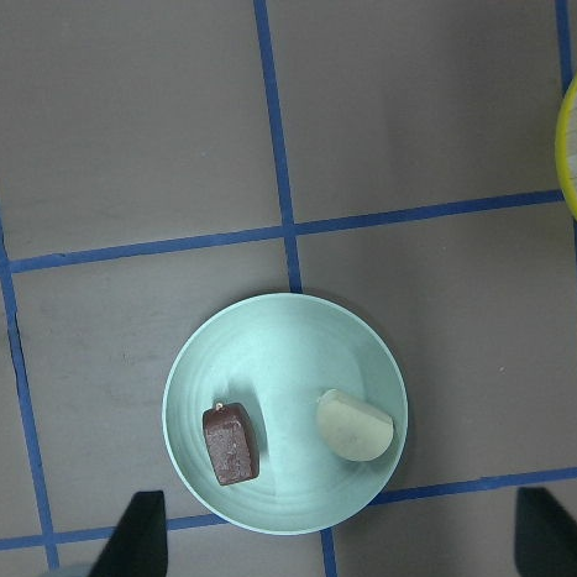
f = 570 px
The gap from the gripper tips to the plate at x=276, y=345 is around 0.322 metres.
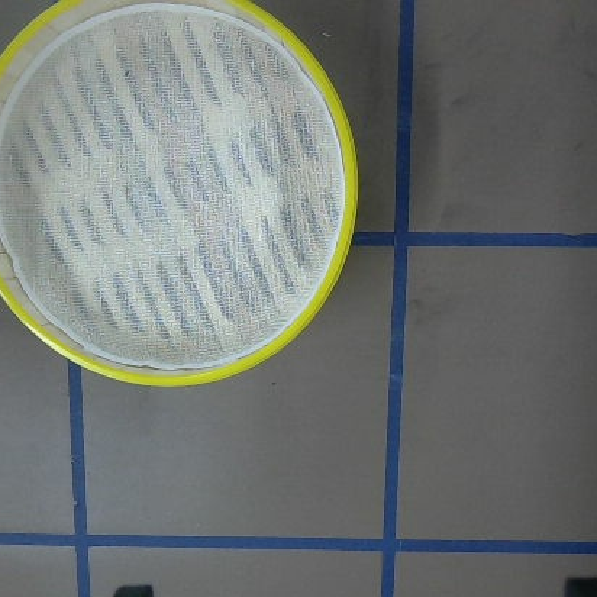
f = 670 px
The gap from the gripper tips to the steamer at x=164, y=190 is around 0.304 metres.
